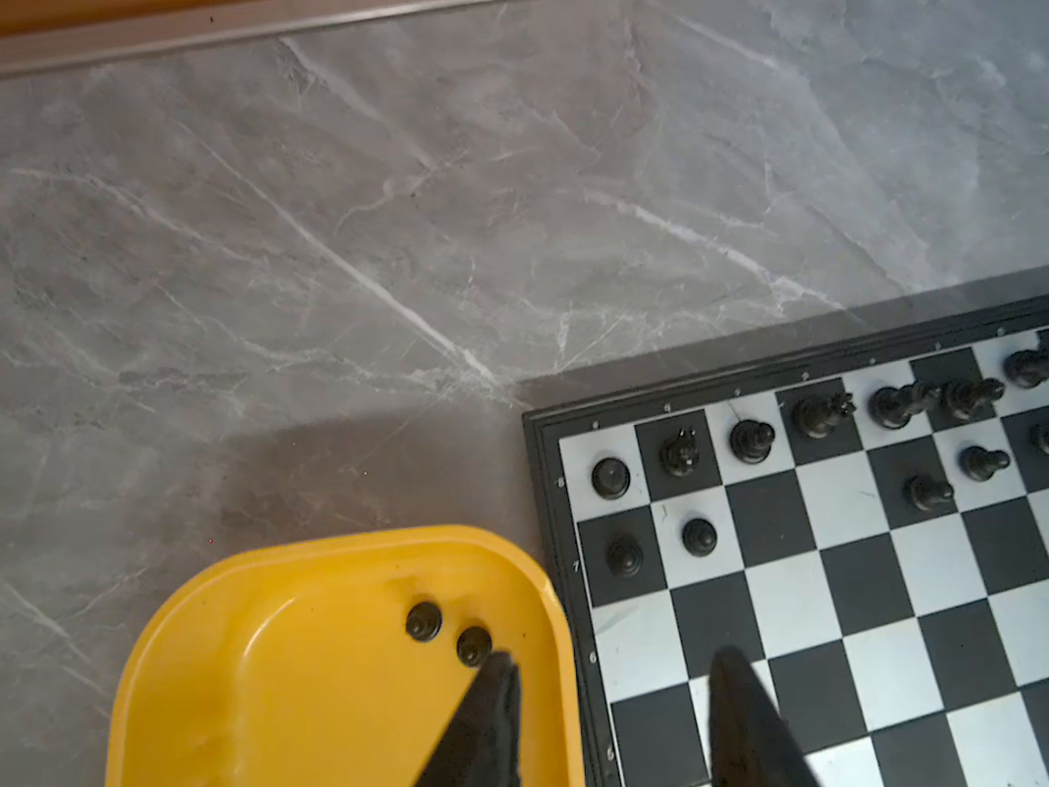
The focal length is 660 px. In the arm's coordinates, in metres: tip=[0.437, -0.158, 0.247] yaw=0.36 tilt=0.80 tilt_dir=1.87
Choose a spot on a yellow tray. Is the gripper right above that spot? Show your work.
Yellow tray: pixel (282, 704)
Spot straight below the gripper: (582, 603)
Error right in the picture ≈ -0.131 m
Error up in the picture ≈ -0.037 m
Picture right, in the arm's axes = (cos(yaw), sin(yaw)) = (cos(0.36), sin(0.36)) = (0.936, 0.352)
Picture up, in the arm's axes = (-sin(yaw), cos(yaw)) = (-0.352, 0.936)
Move = error right × picture right + error up × picture up = -0.131 × (0.936, 0.352) + (-0.037) × (-0.352, 0.936) = (-0.110, -0.081) m
New position = tip + move = (0.437, -0.158) + (-0.110, -0.081) = (0.327, -0.239) m
Distance to move = √((-0.110)² + (-0.081)²) = 0.137 m
Lined up (within 0.02 m)? 0.137 ≥ 0.02, so no
